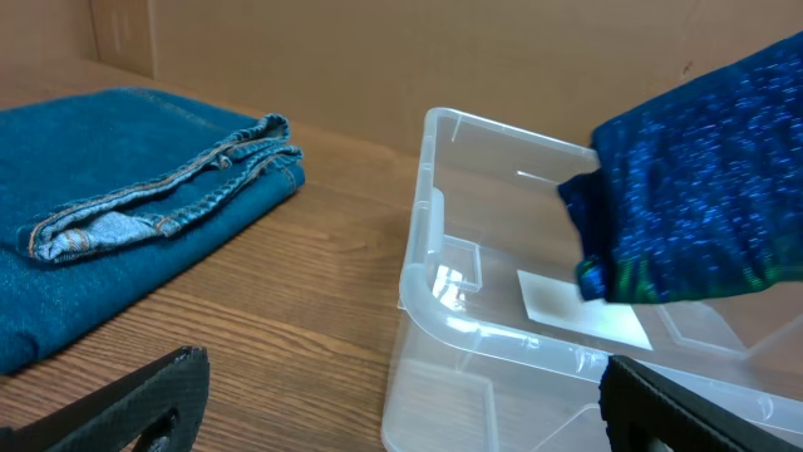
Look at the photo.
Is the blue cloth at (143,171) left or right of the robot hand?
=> left
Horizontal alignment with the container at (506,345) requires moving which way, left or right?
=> Should be right.
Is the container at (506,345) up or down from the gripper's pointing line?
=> Move the gripper down.
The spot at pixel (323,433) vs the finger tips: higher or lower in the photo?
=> In the photo, the spot at pixel (323,433) appears lower than the finger tips.
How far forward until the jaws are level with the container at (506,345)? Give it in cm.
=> Looks like 5 centimeters.
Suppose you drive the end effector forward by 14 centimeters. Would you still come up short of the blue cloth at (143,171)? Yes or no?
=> yes
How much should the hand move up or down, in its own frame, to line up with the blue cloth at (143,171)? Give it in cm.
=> It's 4 centimeters down in the gripper's frame.
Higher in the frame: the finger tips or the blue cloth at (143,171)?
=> The blue cloth at (143,171) is higher in the frame.
